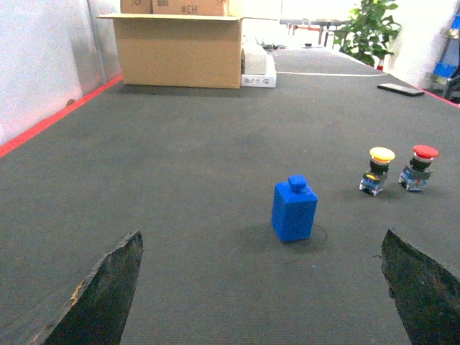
Estimate the physical length of the blue bin at (295, 199) from the picture. about 9.5 centimeters
Of the yellow button at (382, 154) and the blue bin at (295, 199), which one is farther from the camera? the yellow button
the blue bin at (295, 199), width about 5.8 centimeters
